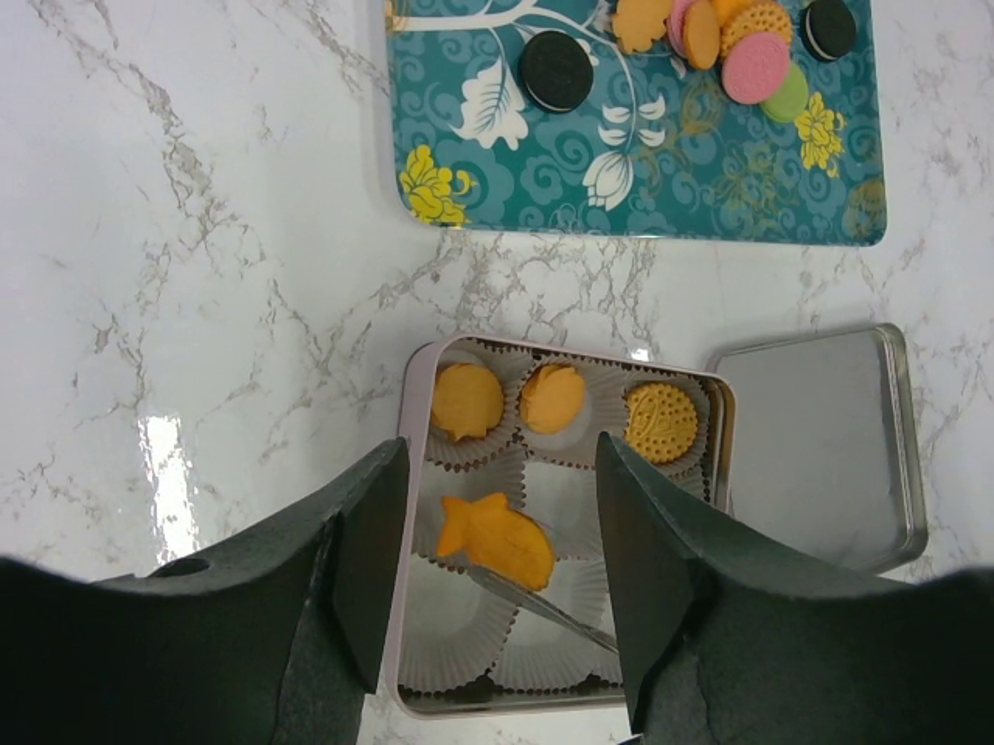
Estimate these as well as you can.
> Measuring x from the photo's centre, increasing to the right, is the lid at [827, 477]'s horizontal error negative or positive?
positive
> If the photo were flipped horizontally, which side would the teal flowered rectangular tray at [660, 155] be on, left or right?
left
> Which side of centre would the lid at [827, 477] appear on in a copy of this photo wrongly mirrored left-to-right once, left or right?
left
